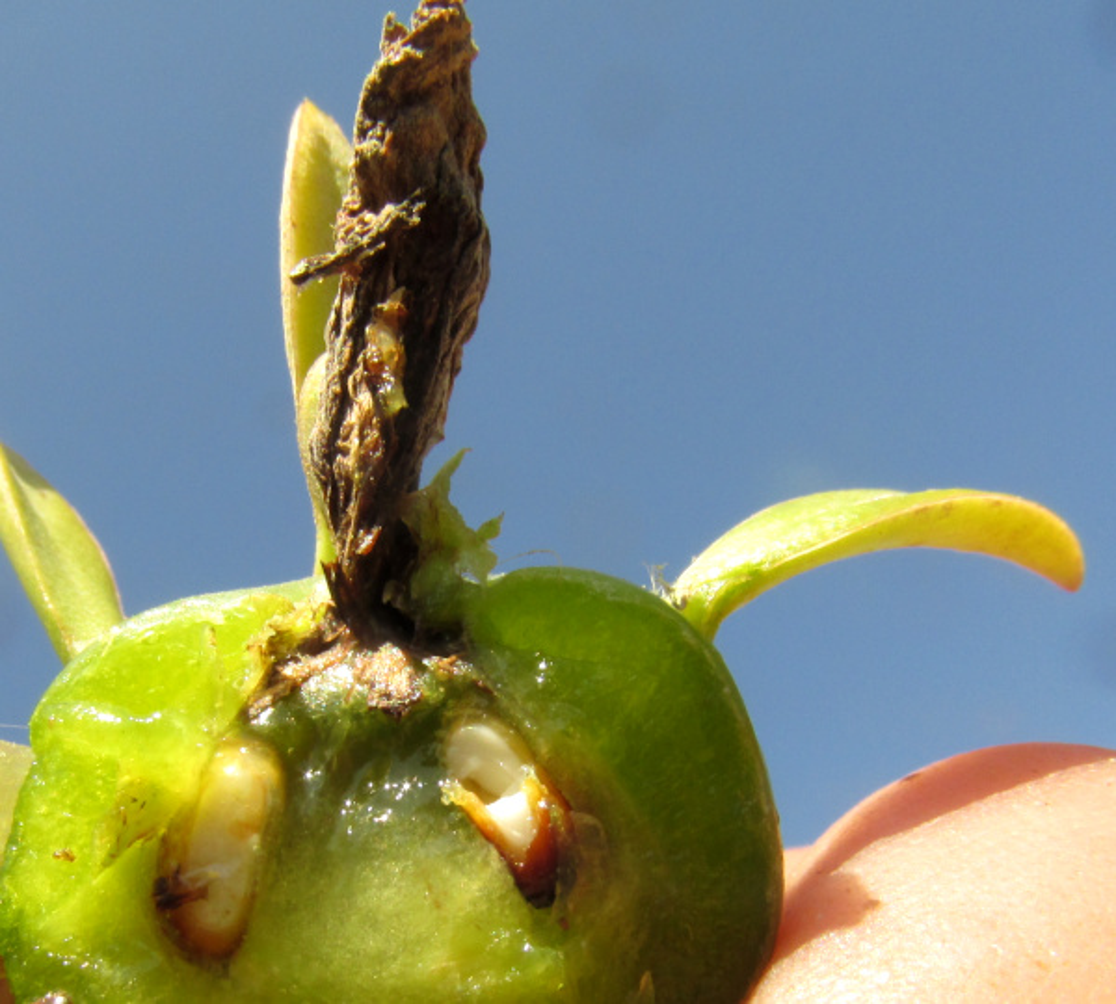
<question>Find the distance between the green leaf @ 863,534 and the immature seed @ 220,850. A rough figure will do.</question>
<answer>2 centimeters</answer>
